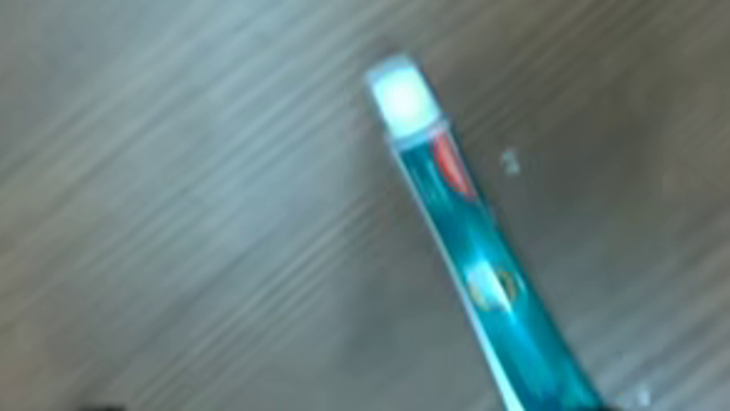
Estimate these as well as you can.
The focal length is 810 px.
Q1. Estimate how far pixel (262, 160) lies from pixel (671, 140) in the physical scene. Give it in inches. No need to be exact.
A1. 5 in

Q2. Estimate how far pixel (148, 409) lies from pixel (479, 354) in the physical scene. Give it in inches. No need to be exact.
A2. 5 in

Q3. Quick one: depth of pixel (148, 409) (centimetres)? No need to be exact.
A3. 30 cm

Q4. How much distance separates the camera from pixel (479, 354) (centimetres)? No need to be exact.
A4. 29 cm

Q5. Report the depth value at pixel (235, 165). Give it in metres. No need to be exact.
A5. 0.28 m

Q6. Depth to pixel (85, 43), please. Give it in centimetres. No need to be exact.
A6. 27 cm

